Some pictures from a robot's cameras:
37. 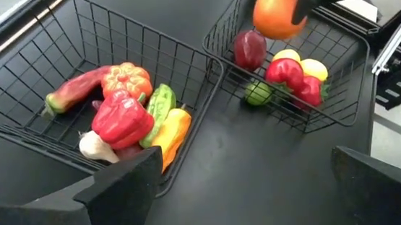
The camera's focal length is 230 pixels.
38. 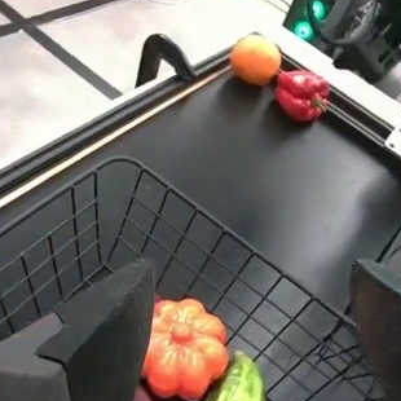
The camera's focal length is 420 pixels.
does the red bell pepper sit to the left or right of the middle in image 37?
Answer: left
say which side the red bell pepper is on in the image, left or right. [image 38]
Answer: right
